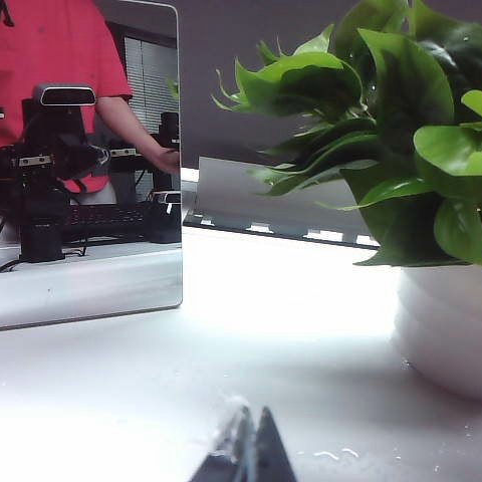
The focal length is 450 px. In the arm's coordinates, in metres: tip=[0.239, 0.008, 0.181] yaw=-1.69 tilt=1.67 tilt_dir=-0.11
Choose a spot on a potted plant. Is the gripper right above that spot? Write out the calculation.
Potted plant: at (469, 201)
Going straight down, the gripper lands: below the image
Gap right in the image ≈ 0.088 m
Gap up in the image ≈ 0.132 m
Image right, in the arm's axes = (cos(yaw), sin(yaw)) = (cos(-1.69), sin(-1.69)) = (-0.119, -0.993)
Image up, in the arm's axes = (-sin(yaw), cos(yaw)) = (0.993, -0.119)
Move = gap right × image right + gap up × image up = 0.088 × (-0.119, -0.993) + 0.132 × (0.993, -0.119) = (0.121, -0.103) m
New position = tip + move = (0.239, 0.008) + (0.121, -0.103) = (0.360, -0.095) m
Length of the move = √(0.121² + (-0.103)²) = 0.159 m
Lined up (within 0.02 m)? 0.159 ≥ 0.02, so no
